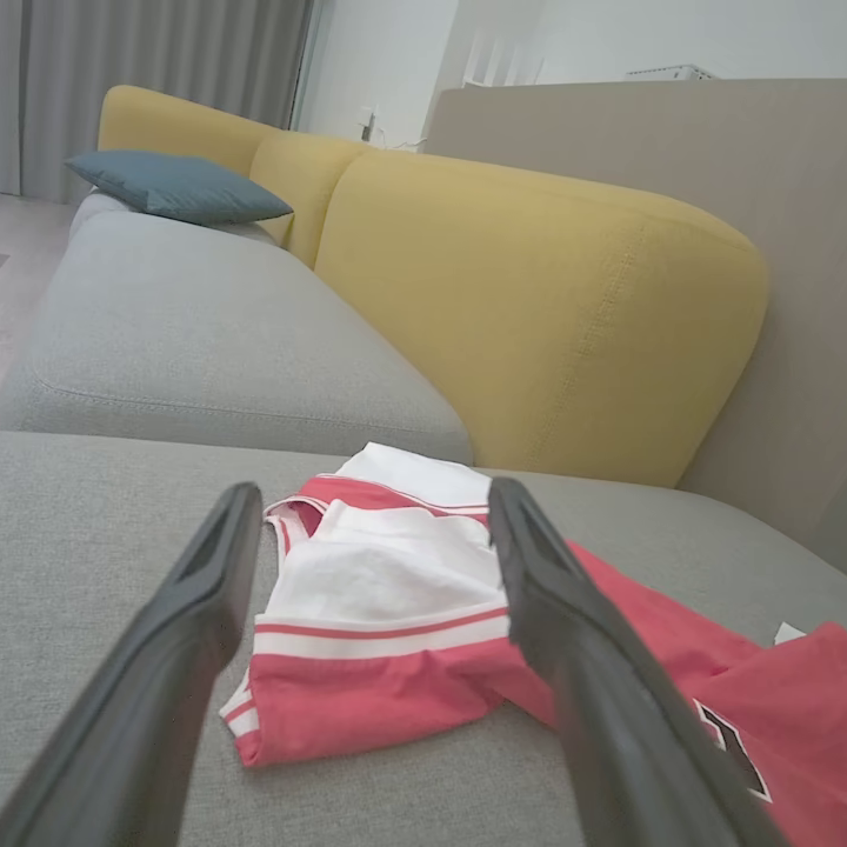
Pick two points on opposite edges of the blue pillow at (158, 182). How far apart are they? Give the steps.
Physical span: about 65.9 cm
Edge pixels: (67, 162), (290, 211)
Span in pixels = sqrt((290 - 67)^2 + (211 - 162)^2) = 228 px
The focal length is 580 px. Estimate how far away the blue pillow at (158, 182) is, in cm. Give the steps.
Distance from the camera = focal length * physical span / span in pixels = 580 * 65.9 / 228 = 167.6 cm
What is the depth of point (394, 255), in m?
1.166
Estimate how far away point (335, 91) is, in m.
2.643
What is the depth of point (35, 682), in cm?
22.8
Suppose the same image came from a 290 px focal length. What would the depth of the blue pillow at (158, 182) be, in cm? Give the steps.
Distance from the camera = focal length * physical span / span in pixels = 290 * 65.9 / 228 = 83.8 cm
